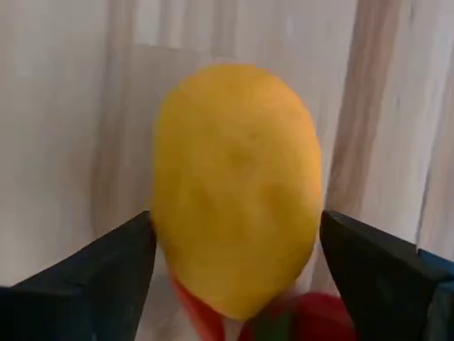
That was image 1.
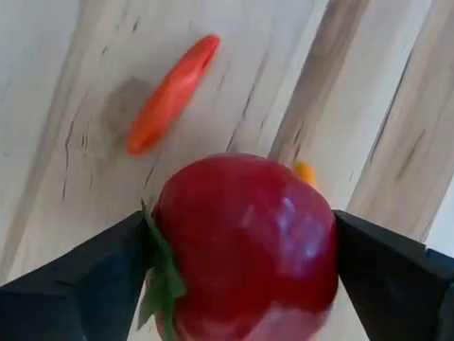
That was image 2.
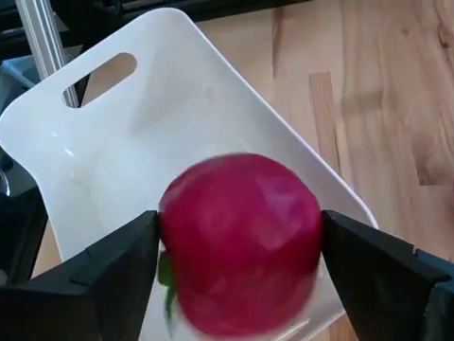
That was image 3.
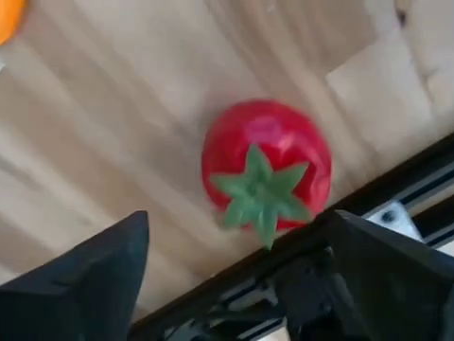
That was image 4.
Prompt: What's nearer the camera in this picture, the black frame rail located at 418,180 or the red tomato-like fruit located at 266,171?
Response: the red tomato-like fruit

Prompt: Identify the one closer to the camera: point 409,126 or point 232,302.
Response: point 409,126

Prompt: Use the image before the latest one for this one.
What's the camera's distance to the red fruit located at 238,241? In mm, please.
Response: roughly 87 millimetres

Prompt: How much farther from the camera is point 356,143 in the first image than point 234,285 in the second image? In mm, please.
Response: 54 millimetres

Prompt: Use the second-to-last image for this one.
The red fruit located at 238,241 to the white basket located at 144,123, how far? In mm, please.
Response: roughly 176 millimetres

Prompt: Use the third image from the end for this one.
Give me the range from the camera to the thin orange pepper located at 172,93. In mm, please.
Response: roughly 122 millimetres

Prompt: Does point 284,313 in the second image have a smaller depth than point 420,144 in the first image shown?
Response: yep

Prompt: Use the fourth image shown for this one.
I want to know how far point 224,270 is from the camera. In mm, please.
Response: roughly 247 millimetres

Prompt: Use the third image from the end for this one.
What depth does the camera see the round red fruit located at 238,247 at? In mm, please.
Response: roughly 78 millimetres

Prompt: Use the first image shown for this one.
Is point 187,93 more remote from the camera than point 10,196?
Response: nope

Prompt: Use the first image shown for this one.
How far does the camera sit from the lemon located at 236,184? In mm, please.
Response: roughly 86 millimetres

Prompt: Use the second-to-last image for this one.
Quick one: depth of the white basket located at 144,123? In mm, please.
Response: roughly 239 millimetres

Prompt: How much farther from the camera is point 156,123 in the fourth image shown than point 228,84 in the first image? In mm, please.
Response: 91 millimetres

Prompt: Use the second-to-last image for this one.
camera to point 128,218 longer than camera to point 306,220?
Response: yep

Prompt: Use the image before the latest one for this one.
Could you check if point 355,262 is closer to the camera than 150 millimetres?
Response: yep

